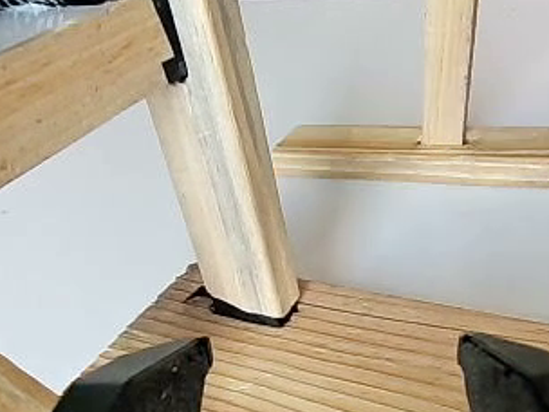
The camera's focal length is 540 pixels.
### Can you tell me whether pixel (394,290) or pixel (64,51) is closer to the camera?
pixel (64,51)

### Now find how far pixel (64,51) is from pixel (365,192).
0.211 metres

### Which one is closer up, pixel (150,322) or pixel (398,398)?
pixel (398,398)

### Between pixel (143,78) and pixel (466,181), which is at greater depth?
pixel (466,181)

